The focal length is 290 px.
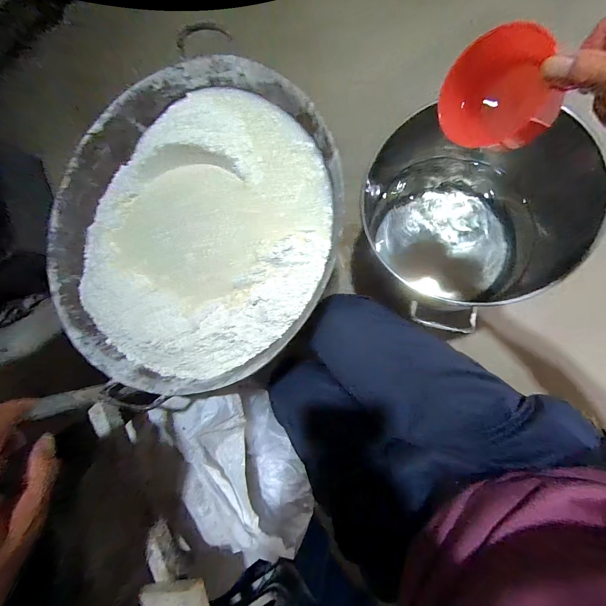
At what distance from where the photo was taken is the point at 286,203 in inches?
17.60

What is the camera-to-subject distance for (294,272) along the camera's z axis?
0.42m

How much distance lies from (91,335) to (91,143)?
14.11 inches

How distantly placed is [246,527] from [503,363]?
26.23 inches

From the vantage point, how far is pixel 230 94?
495mm

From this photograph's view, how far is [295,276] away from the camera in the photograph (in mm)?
417

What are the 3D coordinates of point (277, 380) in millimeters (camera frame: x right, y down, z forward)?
(-52, 159, 603)

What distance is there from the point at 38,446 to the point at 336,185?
411 millimetres

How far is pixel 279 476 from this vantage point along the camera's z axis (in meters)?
0.62

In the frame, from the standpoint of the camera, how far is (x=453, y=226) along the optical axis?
2.414 ft

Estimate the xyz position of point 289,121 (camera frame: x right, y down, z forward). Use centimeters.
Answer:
(-2.0, -27.9, 45.4)

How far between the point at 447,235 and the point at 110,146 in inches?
30.39

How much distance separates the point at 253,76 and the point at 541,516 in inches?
26.77

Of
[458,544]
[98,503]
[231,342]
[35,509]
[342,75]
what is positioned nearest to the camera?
[35,509]

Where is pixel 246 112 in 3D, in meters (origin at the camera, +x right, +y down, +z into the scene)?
(-0.092, -0.312, 0.483)

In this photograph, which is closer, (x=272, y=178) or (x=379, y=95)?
(x=272, y=178)

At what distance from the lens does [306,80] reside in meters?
1.10

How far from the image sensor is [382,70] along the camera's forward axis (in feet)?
3.50

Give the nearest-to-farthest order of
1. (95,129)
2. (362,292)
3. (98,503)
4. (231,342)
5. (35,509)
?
(35,509) → (231,342) → (98,503) → (95,129) → (362,292)

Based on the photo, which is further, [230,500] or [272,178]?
[230,500]

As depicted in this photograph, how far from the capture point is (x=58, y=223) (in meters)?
0.55

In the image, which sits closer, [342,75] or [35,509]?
[35,509]

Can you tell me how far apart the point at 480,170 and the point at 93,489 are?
95.9 cm
